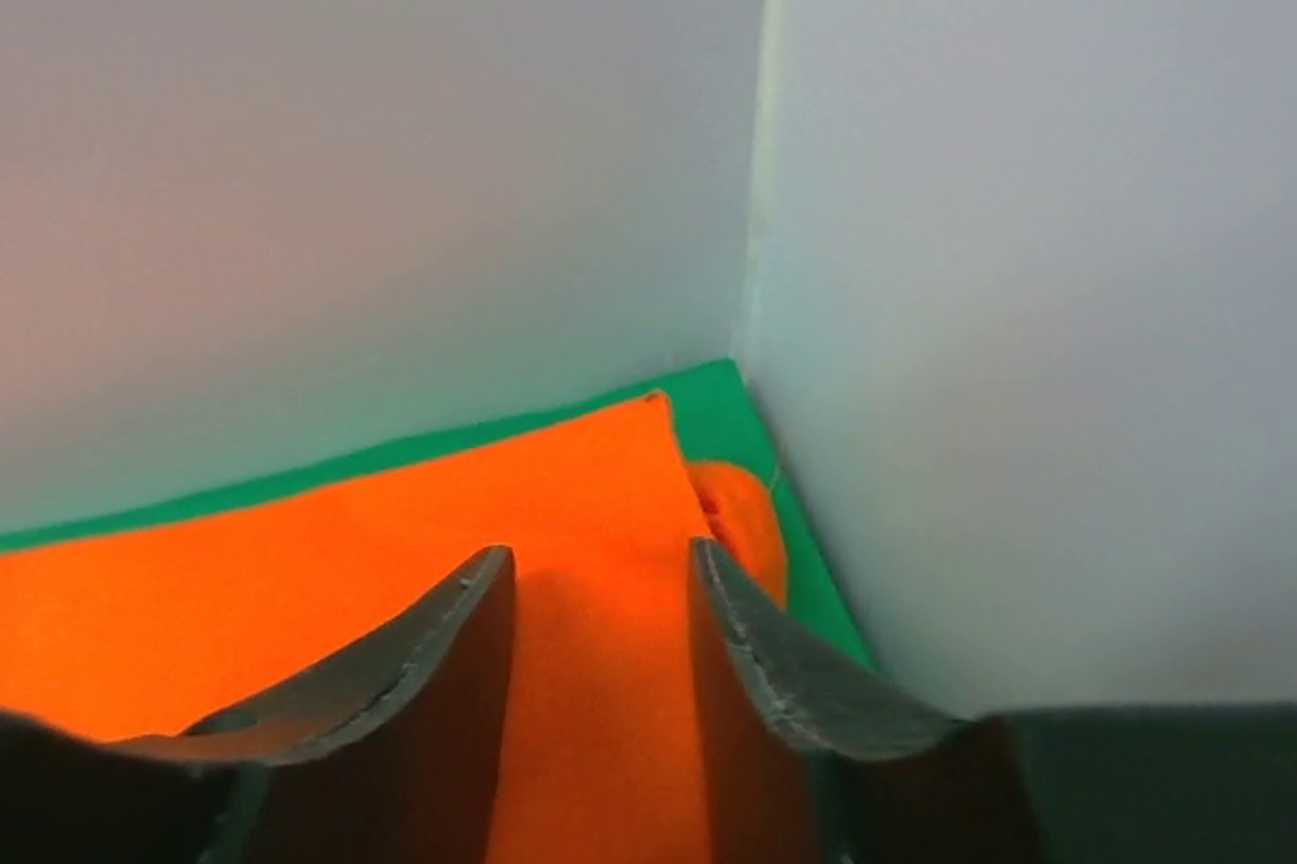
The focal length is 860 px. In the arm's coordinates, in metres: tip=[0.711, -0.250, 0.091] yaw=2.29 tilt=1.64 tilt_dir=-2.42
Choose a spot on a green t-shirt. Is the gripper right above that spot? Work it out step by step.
Green t-shirt: pixel (737, 416)
Spot straight below the gripper: (605, 638)
Error right in the picture ~ 0.033 m
Error up in the picture ~ 0.073 m
Picture right, in the arm's axes = (cos(yaw), sin(yaw)) = (cos(2.29), sin(2.29)) = (-0.659, 0.752)
Picture up, in the arm's axes = (-sin(yaw), cos(yaw)) = (-0.752, -0.659)
Move = error right * picture right + error up * picture up = 0.033 * (-0.659, 0.752) + 0.073 * (-0.752, -0.659) = (-0.077, -0.023) m
Target = tip + move = (0.711, -0.250) + (-0.077, -0.023) = (0.634, -0.273) m
Distance to move = sqrt((-0.077)**2 + (-0.023)**2) = 0.080 m
Lined up (within 0.02 m)? 0.080 >= 0.02, so no
